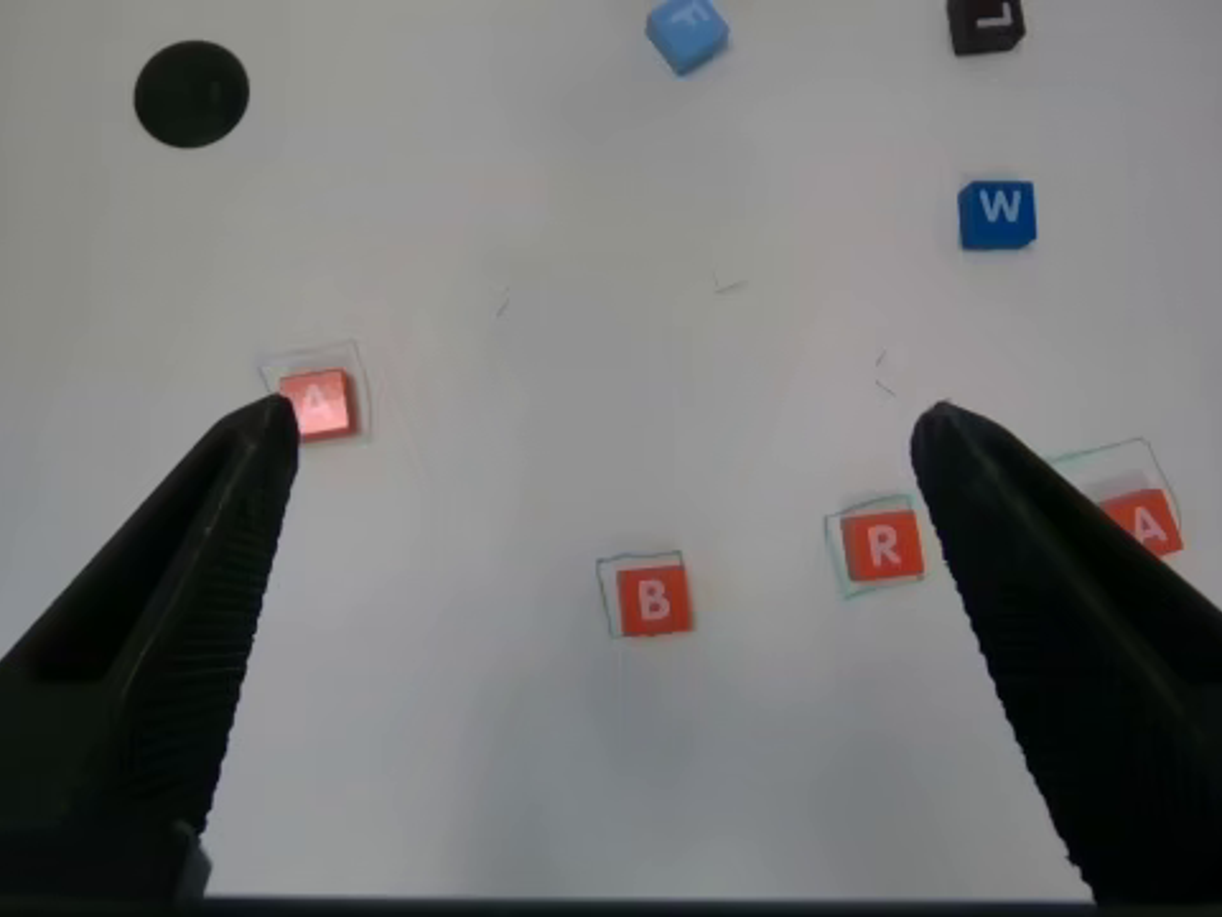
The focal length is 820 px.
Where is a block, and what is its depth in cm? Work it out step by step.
Position in the image: (994, 202)
Endpoints: (961, 215), (1034, 215)
Size in the image = 1034 - 961 = 73 px
True size ≈ 3.5 cm
Distance = focal length * true size / size in the image = 820 * 3.5 / 73 = 39.3 cm
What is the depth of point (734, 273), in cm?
40.4
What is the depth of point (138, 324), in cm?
40.2
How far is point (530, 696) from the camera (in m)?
0.38
